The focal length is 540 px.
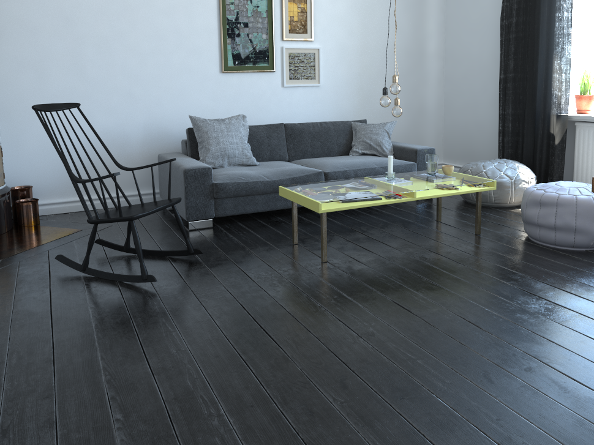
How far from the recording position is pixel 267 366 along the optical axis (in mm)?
2210

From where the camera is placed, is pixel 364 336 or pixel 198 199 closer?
pixel 364 336

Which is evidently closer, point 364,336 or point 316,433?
point 316,433

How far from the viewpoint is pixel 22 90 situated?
14.6 ft

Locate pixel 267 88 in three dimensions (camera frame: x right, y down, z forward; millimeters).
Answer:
(-302, -1354, 5346)

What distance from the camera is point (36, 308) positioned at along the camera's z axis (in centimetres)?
281

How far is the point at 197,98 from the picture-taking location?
507 centimetres

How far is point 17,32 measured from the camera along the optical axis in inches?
170

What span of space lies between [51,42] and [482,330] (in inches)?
159

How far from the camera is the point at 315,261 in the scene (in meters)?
3.41

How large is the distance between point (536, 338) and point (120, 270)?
7.53 ft

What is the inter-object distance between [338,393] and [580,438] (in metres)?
0.77

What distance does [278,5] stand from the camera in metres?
5.19

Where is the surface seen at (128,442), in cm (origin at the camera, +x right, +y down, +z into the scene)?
(-53, 68, 179)

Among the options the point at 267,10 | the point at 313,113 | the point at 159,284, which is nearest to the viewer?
the point at 159,284

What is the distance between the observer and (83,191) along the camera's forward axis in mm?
4841

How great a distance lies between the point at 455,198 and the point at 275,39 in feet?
7.74

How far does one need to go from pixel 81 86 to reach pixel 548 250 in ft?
12.9

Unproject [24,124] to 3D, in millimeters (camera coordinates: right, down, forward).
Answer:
(-2302, -827, 4508)

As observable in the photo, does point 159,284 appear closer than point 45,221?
Yes

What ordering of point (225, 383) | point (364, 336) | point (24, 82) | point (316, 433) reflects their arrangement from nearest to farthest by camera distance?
point (316, 433) < point (225, 383) < point (364, 336) < point (24, 82)

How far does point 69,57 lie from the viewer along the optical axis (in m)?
4.52

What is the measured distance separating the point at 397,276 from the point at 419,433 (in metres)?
1.39
